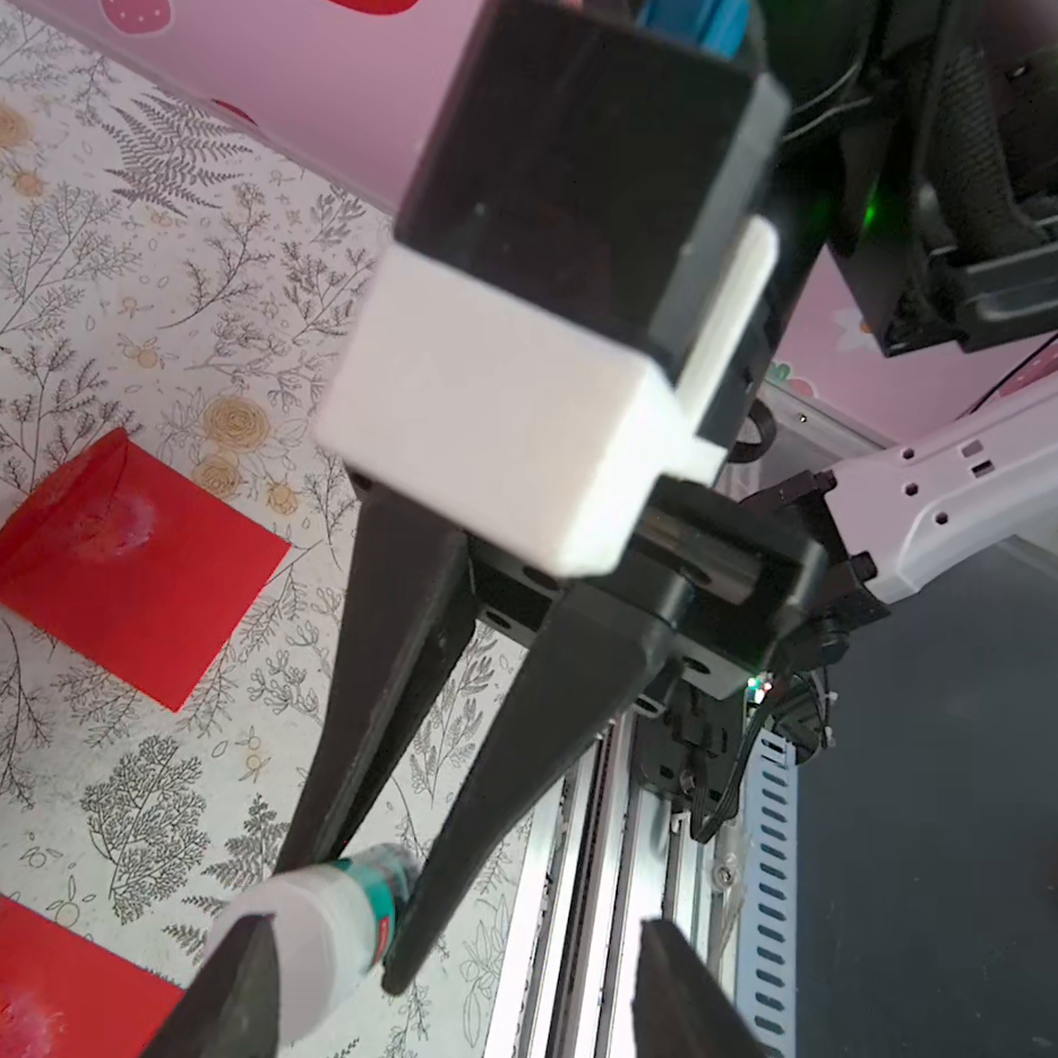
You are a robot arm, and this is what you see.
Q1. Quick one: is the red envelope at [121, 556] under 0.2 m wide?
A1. Yes

